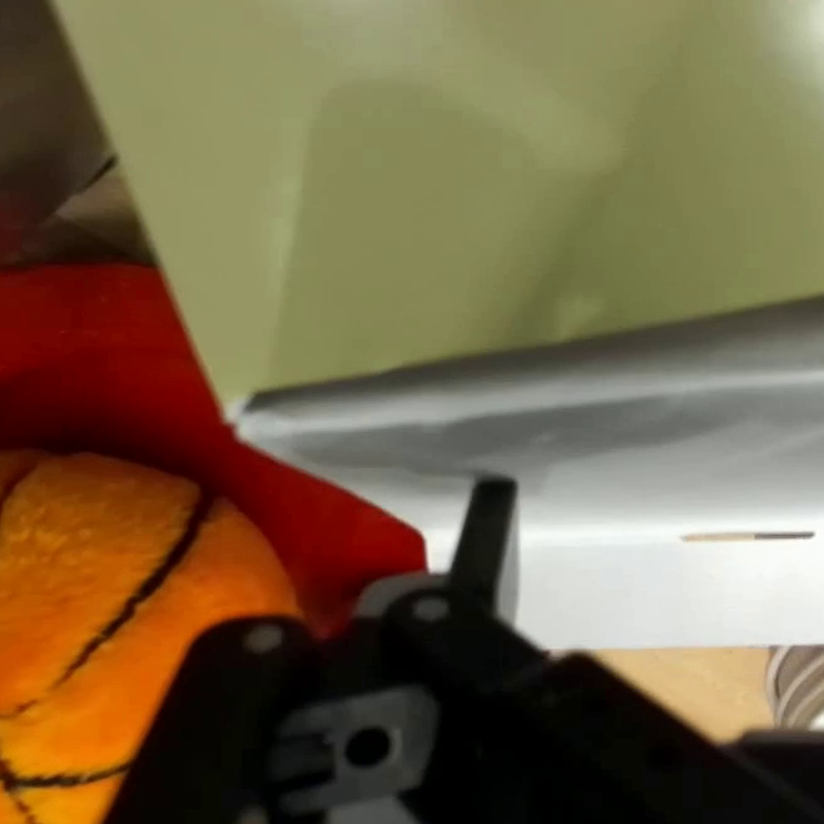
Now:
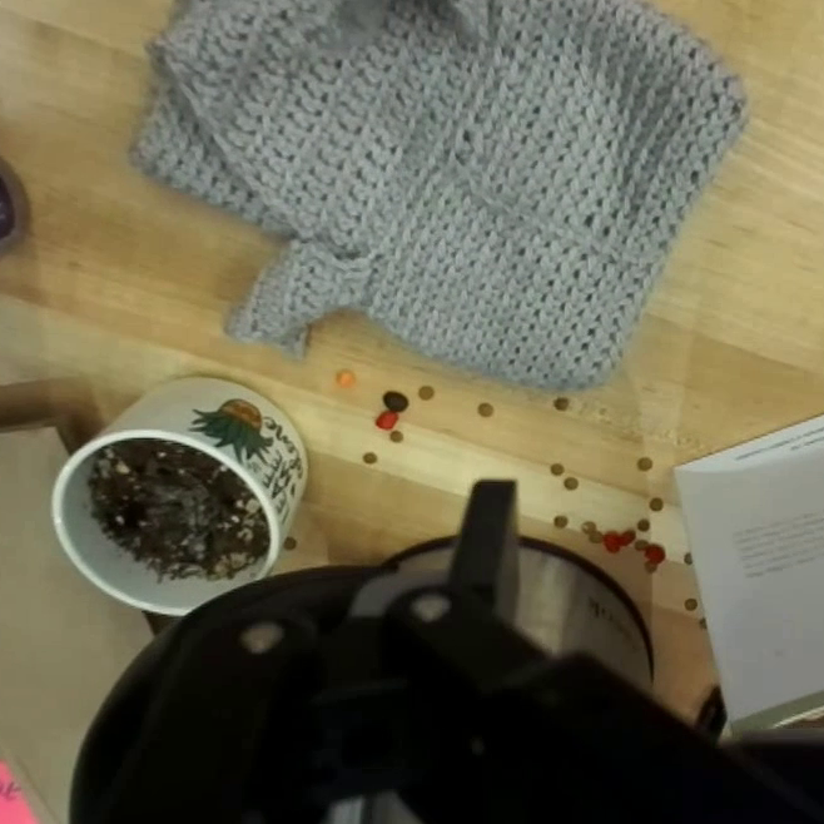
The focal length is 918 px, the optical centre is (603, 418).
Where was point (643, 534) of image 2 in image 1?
out of view
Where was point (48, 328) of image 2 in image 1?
out of view
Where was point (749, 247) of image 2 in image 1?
out of view
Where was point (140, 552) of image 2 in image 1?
out of view
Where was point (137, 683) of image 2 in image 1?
out of view
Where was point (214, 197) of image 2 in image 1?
out of view
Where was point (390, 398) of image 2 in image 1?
out of view
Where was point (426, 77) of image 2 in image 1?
out of view
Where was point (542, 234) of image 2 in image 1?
out of view
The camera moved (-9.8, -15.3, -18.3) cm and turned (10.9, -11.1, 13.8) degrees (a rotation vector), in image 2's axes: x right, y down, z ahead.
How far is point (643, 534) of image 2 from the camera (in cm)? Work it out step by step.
Same point in image 1: out of view, so can't triangulate
Depth ≈ 41.0 cm
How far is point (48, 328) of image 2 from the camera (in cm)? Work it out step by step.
Same point in image 1: out of view, so can't triangulate
Depth ≈ 36.2 cm
